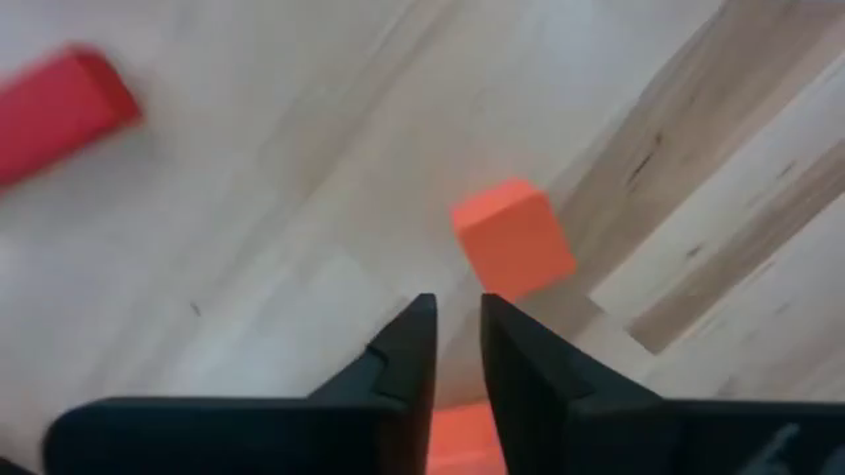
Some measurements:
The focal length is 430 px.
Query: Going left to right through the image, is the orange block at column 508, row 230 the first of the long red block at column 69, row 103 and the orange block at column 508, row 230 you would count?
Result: no
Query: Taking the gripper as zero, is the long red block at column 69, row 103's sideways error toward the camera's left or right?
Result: left
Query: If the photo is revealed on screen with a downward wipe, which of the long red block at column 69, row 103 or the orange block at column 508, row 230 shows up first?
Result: the long red block
